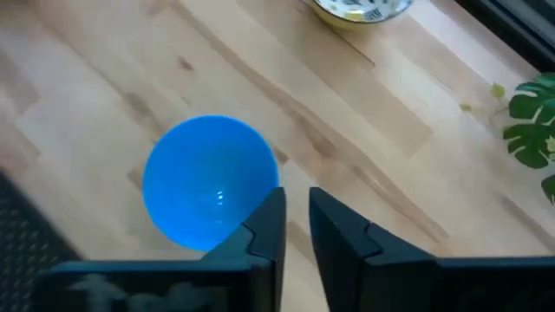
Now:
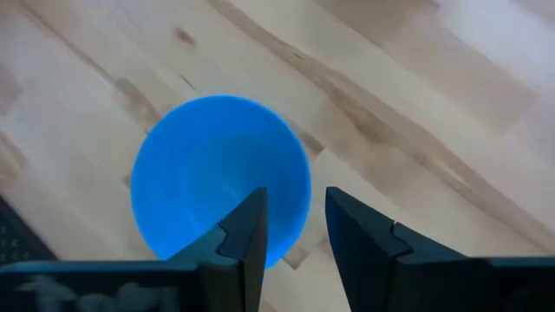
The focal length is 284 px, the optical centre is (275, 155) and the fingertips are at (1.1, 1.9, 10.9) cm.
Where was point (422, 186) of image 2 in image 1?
[357, 191]
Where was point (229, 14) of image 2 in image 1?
[221, 51]
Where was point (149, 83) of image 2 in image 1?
[155, 99]
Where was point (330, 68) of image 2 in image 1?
[297, 101]
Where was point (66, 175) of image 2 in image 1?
[76, 169]
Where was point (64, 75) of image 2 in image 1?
[79, 86]
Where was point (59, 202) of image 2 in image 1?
[68, 191]
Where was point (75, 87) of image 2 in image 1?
[88, 96]
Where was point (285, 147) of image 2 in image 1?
[261, 156]
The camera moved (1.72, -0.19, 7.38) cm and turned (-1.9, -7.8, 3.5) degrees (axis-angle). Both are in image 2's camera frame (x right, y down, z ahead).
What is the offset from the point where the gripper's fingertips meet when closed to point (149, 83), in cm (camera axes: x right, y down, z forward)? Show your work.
In image 1: (155, 99)
Lens distortion: small
With the camera's turn undone = (155, 99) rotated by (1.9, 7.8, -3.5) degrees = (194, 98)
Shift in x = 194 - 149 = 45 px
Pixels from centre = 194 - 275 = -81 px
Depth = (focal length * move right - pixels from centre * move ahead) / shift = (284 * 1.72 - (-81) * 7.38) / 45 = (488.48 - (-597.78)) / 45 = 1086.26 / 45 = 24.1 cm
Right of the camera ≈ -10.9 cm
Down from the camera ≈ -6.2 cm
Offset = (right, down, depth) - fingertips = (-10.9, -6.2, 24.1) - (1.1, 1.9, 10.9) = (-12.0, -8.1, 13.2) cm
Would closing now pinch that exact spot? no
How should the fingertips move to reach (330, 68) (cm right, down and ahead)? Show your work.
In image 1: (297, 101)
Lens distortion: small
With the camera's turn undone = (297, 101) rotated by (1.9, 7.8, -3.5) degrees = (333, 88)
Shift in y = 88 - 68 = 20 px
Pixels from centre = 88 - 155 = -67 px
Depth = (focal length * move down - pixels from centre * move ahead) / shift = (284 * (-0.19) - (-67) * 7.38) / 20 = (-53.96 - (-494.46)) / 20 = 440.5 / 20 = 22.0 cm
Right of the camera = (x - centre x) * depth / focal length = (330 - 275) * 22.0 / 284 = 4.3 cm
Down from the camera = (y - centre y) * depth / focal length = (68 - 155) * 22.0 / 284 = -6.7 cm
Offset = (right, down, depth) - fingertips = (4.3, -6.7, 22.0) - (1.1, 1.9, 10.9) = (3.2, -8.6, 11.1) cm
Would closing now pinch that exact spot? no
